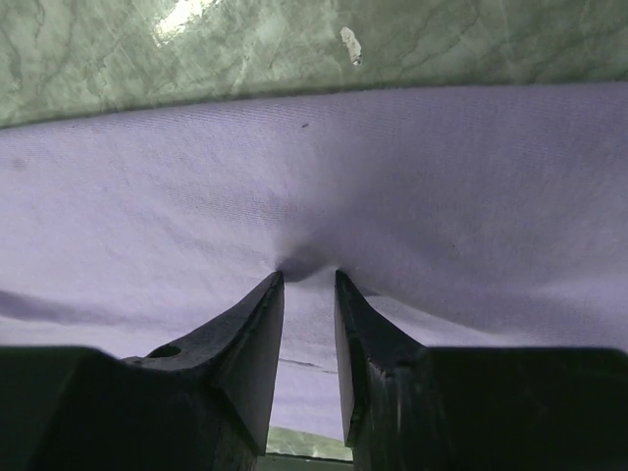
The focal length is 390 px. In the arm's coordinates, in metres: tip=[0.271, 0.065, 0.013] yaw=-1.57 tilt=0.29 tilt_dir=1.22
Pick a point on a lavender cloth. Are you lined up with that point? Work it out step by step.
Lavender cloth: at (472, 205)
Going straight down, the gripper lands at: (310, 275)
Error right in the picture: about 0.049 m
Error up in the picture: about 0.046 m
Picture right, in the arm's axes = (cos(yaw), sin(yaw)) = (cos(-1.57), sin(-1.57)) = (0.001, -1.000)
Picture up, in the arm's axes = (-sin(yaw), cos(yaw)) = (1.000, 0.001)
Move = error right * picture right + error up * picture up = 0.049 * (0.001, -1.000) + 0.046 * (1.000, 0.001) = (0.046, -0.049) m
New position = tip + move = (0.271, 0.065) + (0.046, -0.049) = (0.317, 0.016) m
Length of the move = sqrt(0.046^2 + (-0.049)^2) = 0.067 m
Lined up (within 0.02 m)? 0.067 >= 0.02, so no
